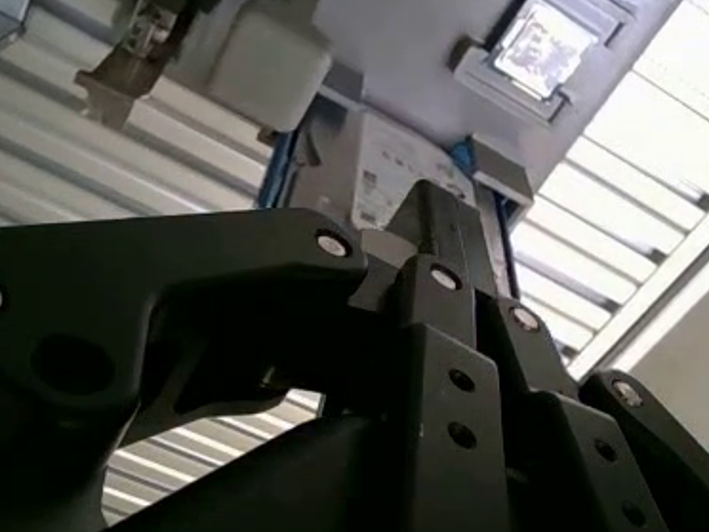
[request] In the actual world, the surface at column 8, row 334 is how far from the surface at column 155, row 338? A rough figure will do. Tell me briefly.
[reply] The distance is about 20 mm.
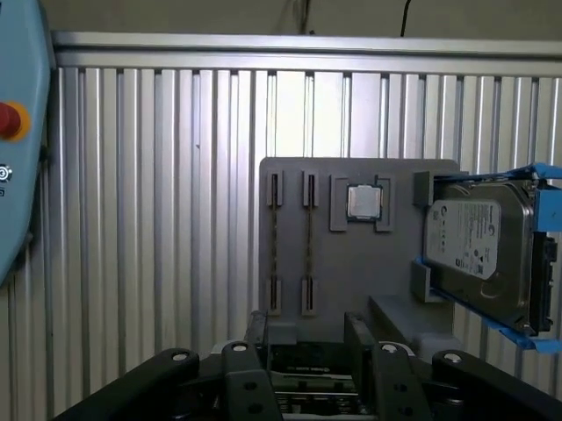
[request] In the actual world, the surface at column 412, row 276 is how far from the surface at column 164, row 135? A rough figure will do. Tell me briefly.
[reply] The distance is about 297 mm.
